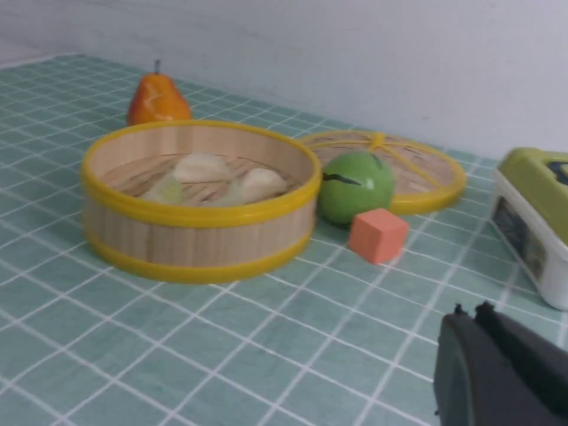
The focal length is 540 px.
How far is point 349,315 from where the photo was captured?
0.424 metres

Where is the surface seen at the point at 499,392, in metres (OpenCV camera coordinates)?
(0.033, 0.028, 0.085)

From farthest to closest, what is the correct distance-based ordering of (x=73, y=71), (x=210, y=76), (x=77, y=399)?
(x=73, y=71) > (x=210, y=76) > (x=77, y=399)

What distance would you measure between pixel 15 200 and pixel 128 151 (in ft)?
0.411

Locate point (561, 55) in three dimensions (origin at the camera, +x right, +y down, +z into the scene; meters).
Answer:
(0.345, -0.195, 0.690)

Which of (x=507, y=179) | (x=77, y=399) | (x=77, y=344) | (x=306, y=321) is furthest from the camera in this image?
(x=507, y=179)

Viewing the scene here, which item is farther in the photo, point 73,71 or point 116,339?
point 73,71

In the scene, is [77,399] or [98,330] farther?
[98,330]

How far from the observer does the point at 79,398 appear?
325 millimetres

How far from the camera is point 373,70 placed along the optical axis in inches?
31.81

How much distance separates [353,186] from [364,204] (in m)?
0.020

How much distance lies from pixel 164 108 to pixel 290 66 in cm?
29.2

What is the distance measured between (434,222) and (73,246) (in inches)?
14.41

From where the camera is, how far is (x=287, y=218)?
458 millimetres

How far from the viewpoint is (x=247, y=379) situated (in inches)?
13.89

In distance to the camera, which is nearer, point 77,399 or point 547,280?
point 77,399

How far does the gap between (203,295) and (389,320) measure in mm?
148

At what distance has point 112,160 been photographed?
1.732 feet

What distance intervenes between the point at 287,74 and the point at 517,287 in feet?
1.738

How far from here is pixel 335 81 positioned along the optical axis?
33.15 inches

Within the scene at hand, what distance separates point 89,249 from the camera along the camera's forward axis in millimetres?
474

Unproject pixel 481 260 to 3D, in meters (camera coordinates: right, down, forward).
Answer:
(0.187, 0.045, 0.520)

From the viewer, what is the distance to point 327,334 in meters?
0.401
